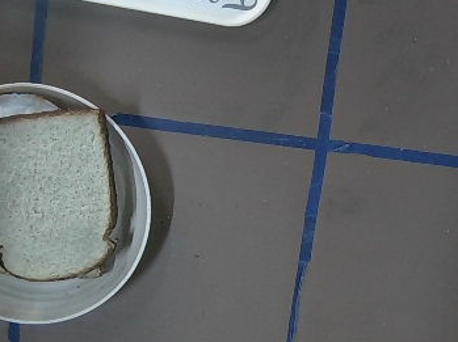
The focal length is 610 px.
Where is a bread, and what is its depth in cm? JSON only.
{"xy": [42, 164], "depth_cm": 47.9}
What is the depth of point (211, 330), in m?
0.540
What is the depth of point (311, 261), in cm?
53.0
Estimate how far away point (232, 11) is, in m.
0.501
